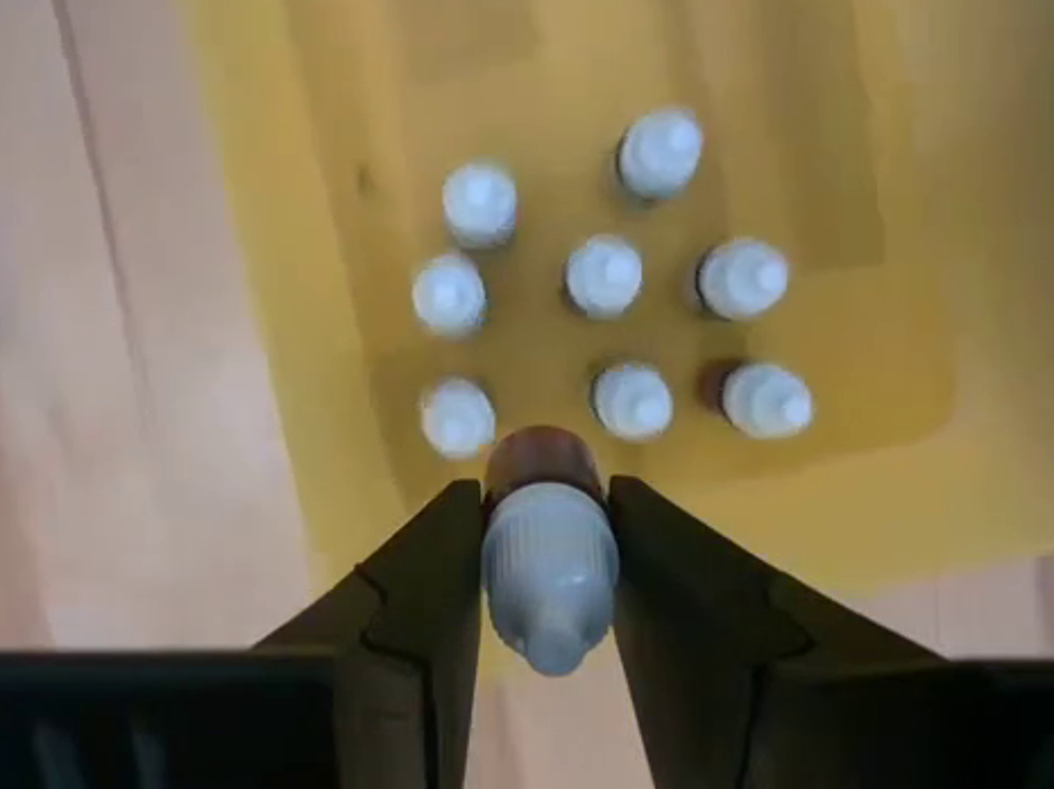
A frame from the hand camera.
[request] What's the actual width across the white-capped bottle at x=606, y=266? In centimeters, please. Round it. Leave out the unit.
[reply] 2
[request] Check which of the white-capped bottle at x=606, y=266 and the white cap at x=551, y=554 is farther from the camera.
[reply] white-capped bottle
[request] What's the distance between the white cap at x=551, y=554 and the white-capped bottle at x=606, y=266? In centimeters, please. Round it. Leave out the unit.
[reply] 10
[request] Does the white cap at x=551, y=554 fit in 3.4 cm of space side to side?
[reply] yes
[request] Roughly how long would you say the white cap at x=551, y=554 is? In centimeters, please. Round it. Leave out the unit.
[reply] 2
